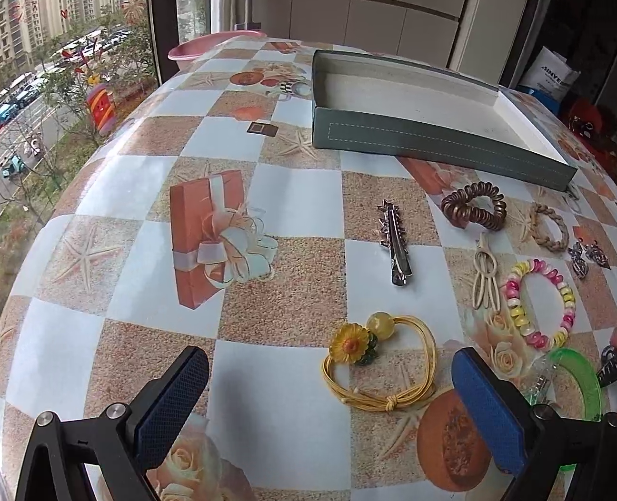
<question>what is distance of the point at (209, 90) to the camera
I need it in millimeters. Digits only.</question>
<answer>283</answer>
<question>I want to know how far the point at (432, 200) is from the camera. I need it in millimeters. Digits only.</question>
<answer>200</answer>
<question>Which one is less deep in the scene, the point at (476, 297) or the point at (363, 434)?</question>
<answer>point at (363, 434)</answer>
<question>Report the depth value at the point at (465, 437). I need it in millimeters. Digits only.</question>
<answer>103</answer>
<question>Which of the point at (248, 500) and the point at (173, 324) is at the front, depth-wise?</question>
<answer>point at (248, 500)</answer>
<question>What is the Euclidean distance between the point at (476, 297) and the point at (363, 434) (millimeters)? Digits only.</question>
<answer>102</answer>
